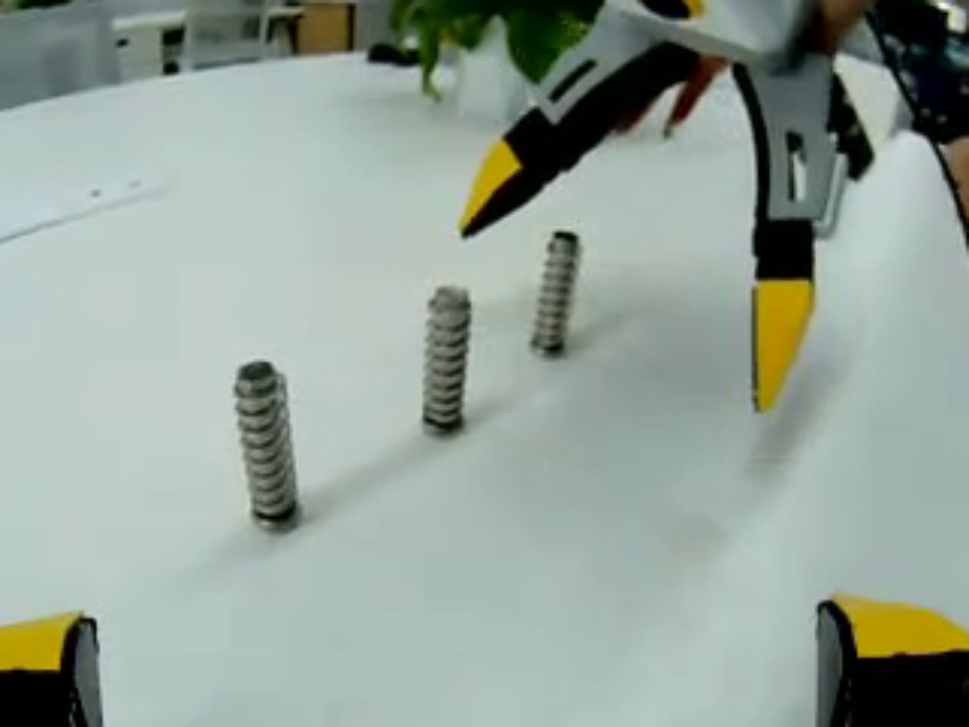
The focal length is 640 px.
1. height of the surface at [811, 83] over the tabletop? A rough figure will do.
Its height is 15 cm.
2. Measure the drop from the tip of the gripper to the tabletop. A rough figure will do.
The drop is 5 cm.
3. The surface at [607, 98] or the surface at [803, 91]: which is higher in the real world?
It's the surface at [803, 91].
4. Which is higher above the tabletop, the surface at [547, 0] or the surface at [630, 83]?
It's the surface at [547, 0].
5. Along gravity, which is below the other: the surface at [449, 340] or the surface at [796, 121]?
It's the surface at [449, 340].
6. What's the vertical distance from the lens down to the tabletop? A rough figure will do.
The camera is at 16 cm.
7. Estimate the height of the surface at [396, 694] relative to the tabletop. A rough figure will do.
It's 0 cm up.
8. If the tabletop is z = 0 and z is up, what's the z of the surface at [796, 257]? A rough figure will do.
Its height is 9 cm.
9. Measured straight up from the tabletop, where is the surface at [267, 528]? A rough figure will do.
It's 0 cm up.
